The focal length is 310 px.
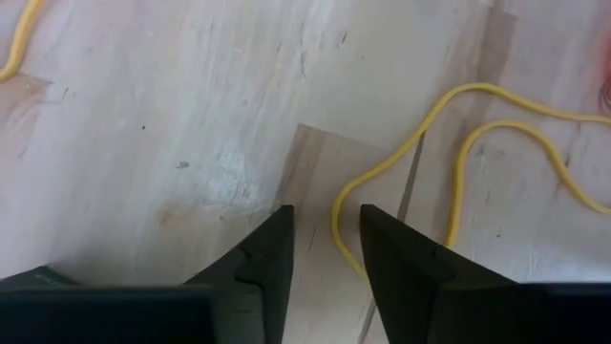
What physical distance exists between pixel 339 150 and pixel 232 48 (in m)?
0.052

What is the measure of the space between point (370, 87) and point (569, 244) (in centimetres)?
9.3

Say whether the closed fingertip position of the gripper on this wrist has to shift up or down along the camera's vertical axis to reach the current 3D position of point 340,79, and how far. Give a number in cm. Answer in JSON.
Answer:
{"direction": "up", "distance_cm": 5.1}

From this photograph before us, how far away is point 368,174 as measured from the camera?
0.110m

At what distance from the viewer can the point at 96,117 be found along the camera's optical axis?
0.108 metres

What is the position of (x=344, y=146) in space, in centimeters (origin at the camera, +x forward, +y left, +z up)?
(11.1, -1.4, 0.8)

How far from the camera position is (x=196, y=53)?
10.9cm

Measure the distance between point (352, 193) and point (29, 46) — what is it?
12.4 cm

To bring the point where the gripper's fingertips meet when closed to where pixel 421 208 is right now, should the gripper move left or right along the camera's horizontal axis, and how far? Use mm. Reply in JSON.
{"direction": "right", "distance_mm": 32}

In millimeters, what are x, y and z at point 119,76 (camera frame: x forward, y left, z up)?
(108, 64, 33)

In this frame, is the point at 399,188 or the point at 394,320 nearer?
the point at 394,320

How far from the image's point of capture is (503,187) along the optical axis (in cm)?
11.3

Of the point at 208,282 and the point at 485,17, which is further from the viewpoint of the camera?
the point at 485,17

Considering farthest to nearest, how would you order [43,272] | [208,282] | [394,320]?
[43,272]
[394,320]
[208,282]

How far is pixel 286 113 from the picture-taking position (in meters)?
0.110

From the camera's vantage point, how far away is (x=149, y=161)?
108mm

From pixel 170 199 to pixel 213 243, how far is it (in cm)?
2.1

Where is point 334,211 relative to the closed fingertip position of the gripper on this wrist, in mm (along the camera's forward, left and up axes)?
(1, 0, 4)

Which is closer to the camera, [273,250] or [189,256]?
[273,250]

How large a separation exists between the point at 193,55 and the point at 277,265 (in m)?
0.080

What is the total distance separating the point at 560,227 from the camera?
0.114m

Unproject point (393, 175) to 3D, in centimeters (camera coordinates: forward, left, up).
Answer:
(11.1, -3.2, -0.2)

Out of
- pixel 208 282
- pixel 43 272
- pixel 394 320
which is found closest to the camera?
pixel 208 282

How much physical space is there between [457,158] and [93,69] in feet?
0.437

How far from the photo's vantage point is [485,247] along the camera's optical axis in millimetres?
113

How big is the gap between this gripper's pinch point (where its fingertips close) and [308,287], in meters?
0.025

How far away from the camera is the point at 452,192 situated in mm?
112
